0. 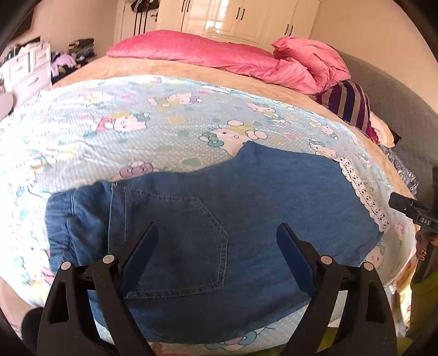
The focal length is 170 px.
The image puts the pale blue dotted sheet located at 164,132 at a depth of 27.9cm.
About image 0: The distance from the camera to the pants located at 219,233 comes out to 16.7cm.
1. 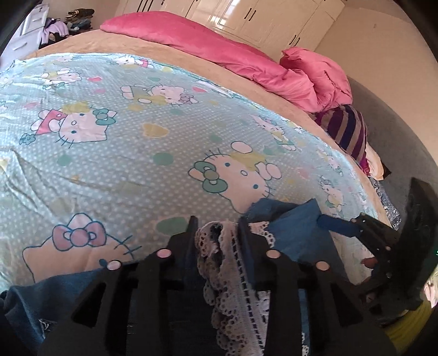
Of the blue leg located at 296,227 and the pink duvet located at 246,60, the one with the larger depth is the pink duvet.
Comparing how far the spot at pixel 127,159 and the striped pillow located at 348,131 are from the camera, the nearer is the spot at pixel 127,159.
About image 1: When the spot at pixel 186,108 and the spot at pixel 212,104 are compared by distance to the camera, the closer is the spot at pixel 186,108.
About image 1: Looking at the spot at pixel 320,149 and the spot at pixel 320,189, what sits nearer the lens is the spot at pixel 320,189.
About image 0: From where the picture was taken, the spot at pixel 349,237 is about 18.6cm away.
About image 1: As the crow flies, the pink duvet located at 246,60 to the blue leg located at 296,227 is 74.7cm.
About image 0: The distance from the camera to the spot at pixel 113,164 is 20.7cm.
